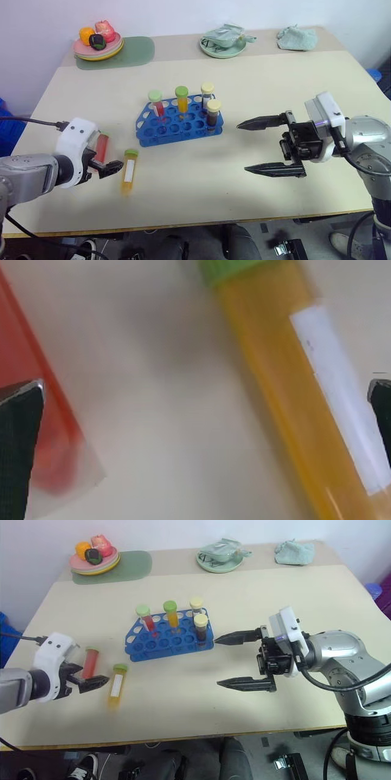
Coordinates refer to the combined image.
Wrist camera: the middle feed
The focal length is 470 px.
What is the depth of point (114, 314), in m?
0.165
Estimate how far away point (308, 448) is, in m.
0.144
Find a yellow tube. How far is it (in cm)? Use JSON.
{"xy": [308, 424], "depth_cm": 14.3}
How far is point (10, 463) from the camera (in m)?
0.081
